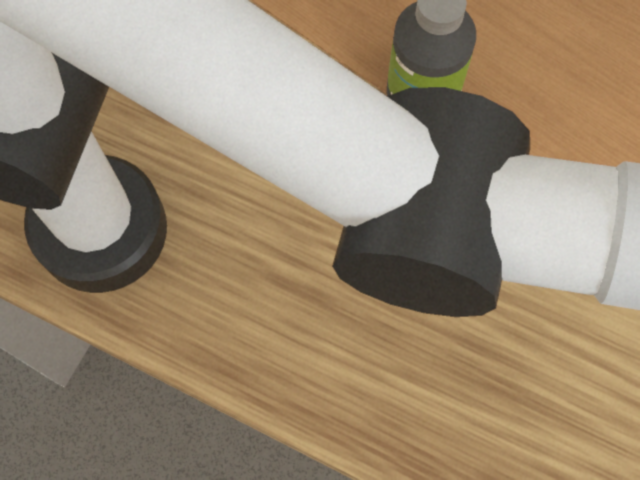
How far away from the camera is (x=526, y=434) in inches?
21.83

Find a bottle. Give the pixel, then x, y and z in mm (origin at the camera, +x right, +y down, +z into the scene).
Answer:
[431,46], at (70, -122, 548)

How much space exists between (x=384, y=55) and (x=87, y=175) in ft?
0.866

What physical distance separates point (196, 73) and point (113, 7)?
0.112ft

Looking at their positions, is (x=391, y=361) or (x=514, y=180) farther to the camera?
(x=391, y=361)

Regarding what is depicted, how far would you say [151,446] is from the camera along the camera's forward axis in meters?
1.457

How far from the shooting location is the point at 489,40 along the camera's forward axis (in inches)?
25.64

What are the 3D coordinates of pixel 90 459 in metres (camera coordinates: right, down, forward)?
(-0.384, 0.367, 1.451)

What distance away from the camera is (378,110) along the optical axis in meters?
0.326

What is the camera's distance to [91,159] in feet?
1.562

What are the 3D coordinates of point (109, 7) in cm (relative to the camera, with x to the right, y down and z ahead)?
(-6.7, -7.5, 27.8)

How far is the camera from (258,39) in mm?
301

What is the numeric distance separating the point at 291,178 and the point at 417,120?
2.29 inches

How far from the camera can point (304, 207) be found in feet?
1.995

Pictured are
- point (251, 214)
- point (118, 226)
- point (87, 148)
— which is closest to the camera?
point (87, 148)

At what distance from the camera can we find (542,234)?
0.333 metres

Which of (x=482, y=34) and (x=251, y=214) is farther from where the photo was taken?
(x=482, y=34)

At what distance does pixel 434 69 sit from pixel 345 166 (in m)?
0.259
